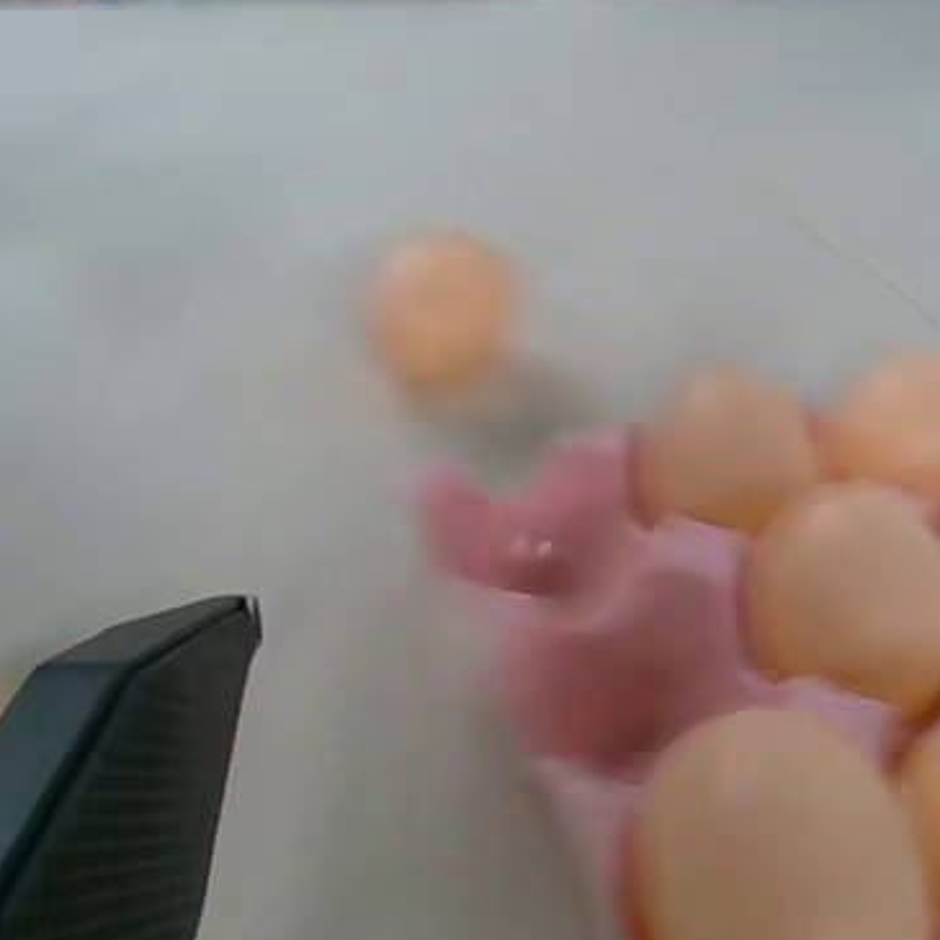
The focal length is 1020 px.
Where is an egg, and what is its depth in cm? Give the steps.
Pixel: (781, 879)
Opposite edges: (644, 931), (917, 858)
Apparent size = √((917 - 644)² + (931 - 858)²) = 283 px
Physical size ≈ 3.9 cm
Depth = focal length · physical size / apparent size = 1020 · 3.9 / 283 = 14.1 cm
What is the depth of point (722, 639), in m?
0.193
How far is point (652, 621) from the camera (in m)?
0.195
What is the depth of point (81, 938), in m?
0.064
